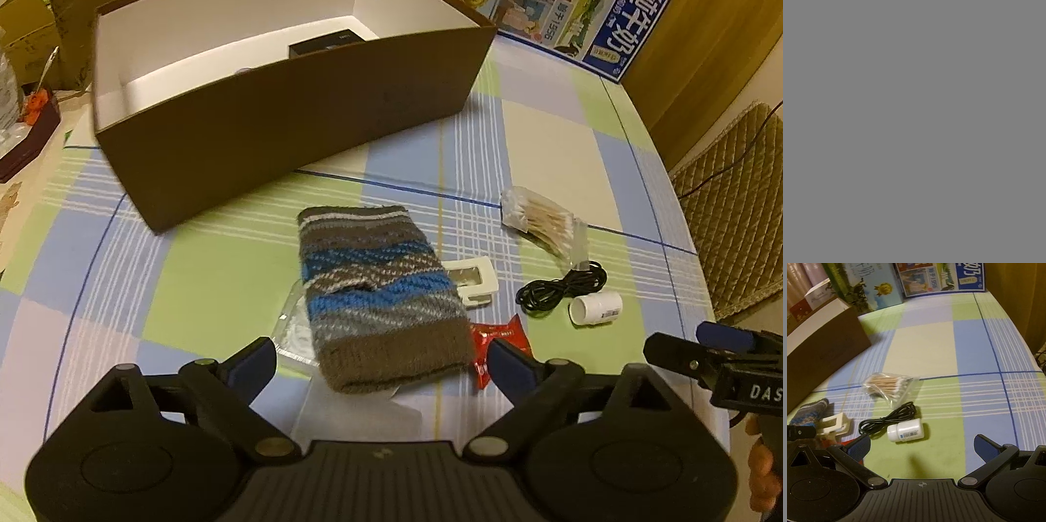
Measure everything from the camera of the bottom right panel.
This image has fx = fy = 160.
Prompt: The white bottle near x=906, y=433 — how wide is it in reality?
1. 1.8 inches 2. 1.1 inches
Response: 2

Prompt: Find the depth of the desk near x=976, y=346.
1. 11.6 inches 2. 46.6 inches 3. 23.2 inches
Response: 1

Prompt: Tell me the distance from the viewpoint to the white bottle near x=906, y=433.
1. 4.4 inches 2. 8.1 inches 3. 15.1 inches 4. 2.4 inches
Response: 2

